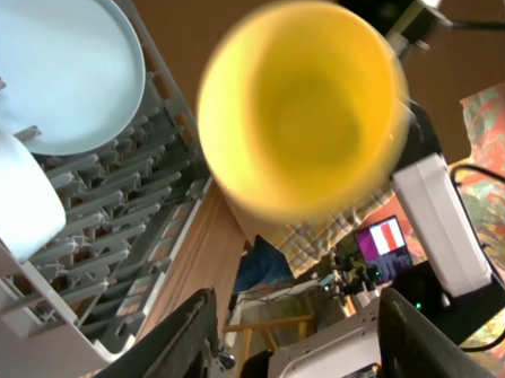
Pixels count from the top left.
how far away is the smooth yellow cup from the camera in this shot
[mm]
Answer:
193 mm
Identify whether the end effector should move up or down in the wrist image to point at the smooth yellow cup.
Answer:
up
